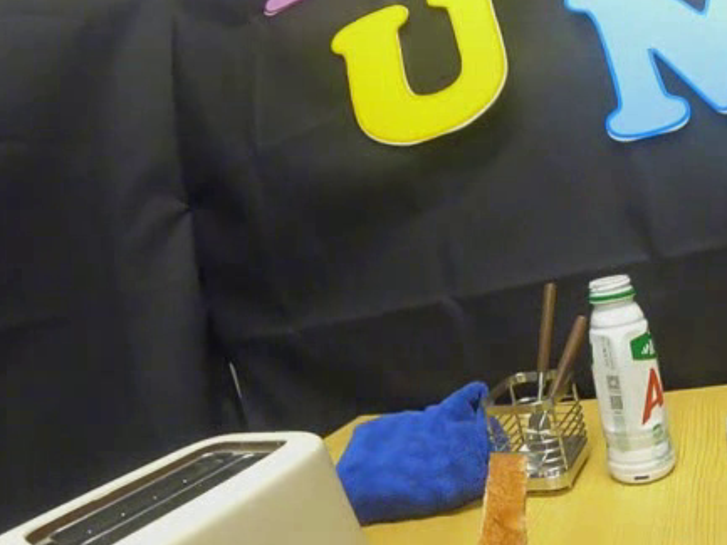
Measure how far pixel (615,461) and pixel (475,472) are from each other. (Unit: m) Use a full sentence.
Going straight from pixel (615,461) to pixel (475,472) covers 0.129 m.
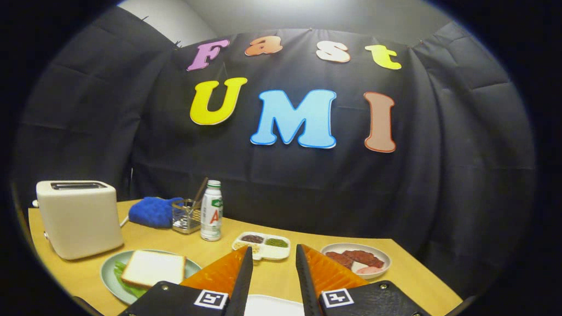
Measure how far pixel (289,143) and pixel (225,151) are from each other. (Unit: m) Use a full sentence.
Going straight from pixel (289,143) to pixel (225,151) covers 0.283 m.
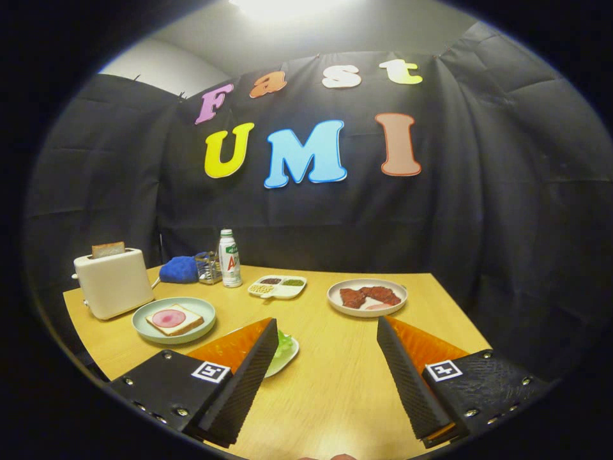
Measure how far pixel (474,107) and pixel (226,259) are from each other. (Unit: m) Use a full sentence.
Going straight from pixel (474,107) to pixel (226,259) covers 1.002 m.
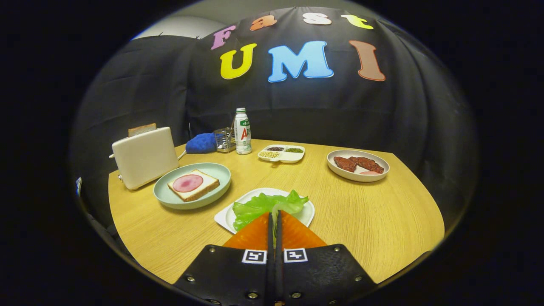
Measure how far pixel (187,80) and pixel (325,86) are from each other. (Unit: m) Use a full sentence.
Going straight from pixel (187,80) to pixel (325,86) covers 1.152 m.
